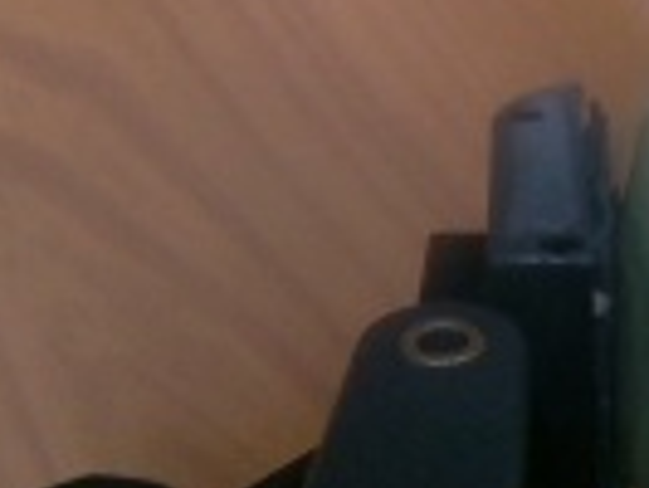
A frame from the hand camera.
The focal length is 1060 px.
nearer item, the point at (21, 436) vs the point at (475, 158):
point at (21, 436)
distance between the point at (21, 436) and the point at (373, 46) (cm):
9
the point at (95, 383) camera depth (cm):
17
camera depth of the point at (622, 339) (cm):
9
